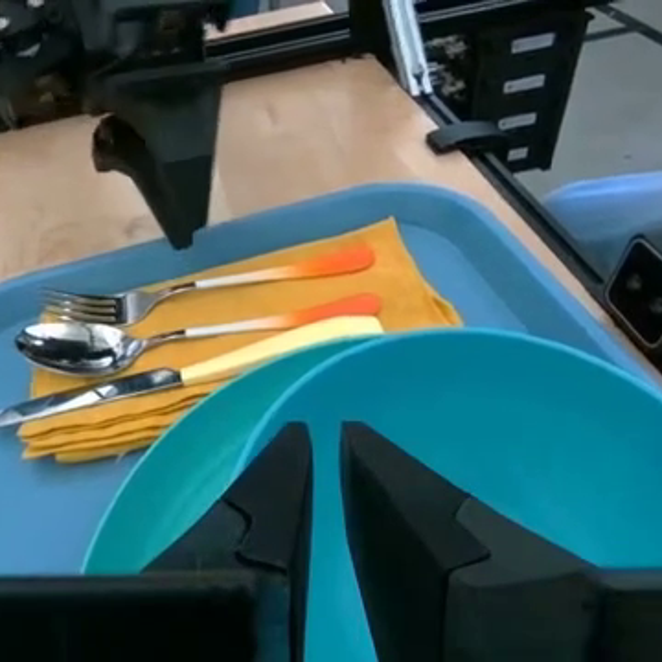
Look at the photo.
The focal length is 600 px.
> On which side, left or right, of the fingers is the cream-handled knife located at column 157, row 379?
left
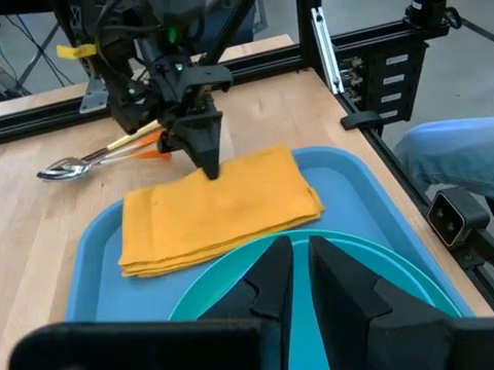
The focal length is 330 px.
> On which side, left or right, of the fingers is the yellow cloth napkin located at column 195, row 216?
left
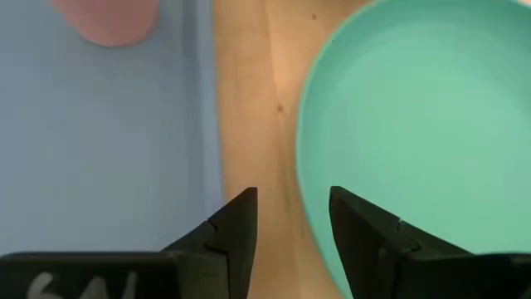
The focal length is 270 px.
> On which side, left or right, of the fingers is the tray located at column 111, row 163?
left
